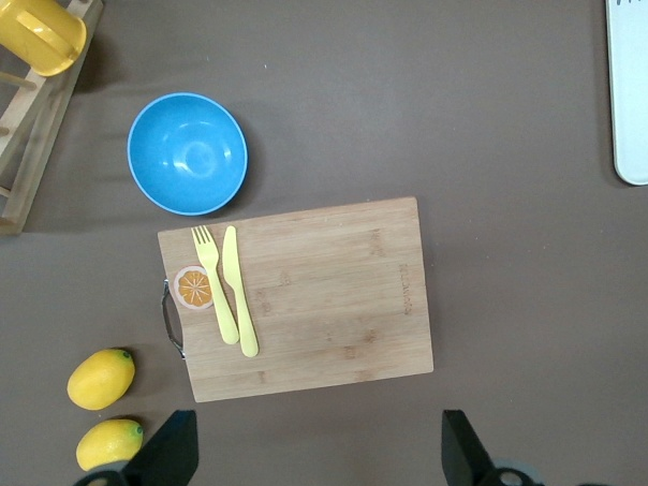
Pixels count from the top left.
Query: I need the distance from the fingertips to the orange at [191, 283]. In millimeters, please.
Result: 412
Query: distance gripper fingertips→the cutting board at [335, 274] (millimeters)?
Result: 372
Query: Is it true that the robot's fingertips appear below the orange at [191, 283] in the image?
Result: yes
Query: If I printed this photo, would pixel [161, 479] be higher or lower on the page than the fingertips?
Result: lower
